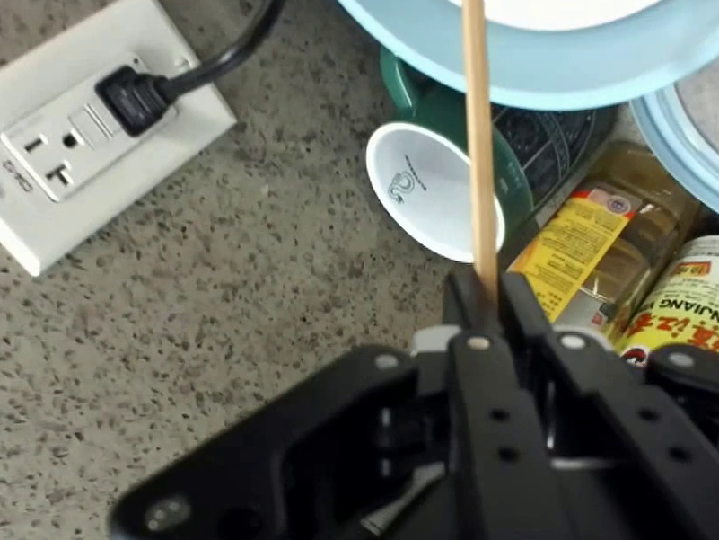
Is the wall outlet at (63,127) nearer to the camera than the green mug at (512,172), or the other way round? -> wall outlet
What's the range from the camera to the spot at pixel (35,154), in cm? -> 25.9
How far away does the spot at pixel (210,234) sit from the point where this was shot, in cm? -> 31.3
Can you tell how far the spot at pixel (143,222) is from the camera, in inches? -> 11.5
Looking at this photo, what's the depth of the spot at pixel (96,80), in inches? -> 10.6
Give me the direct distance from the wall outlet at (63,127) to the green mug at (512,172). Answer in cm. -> 19.6
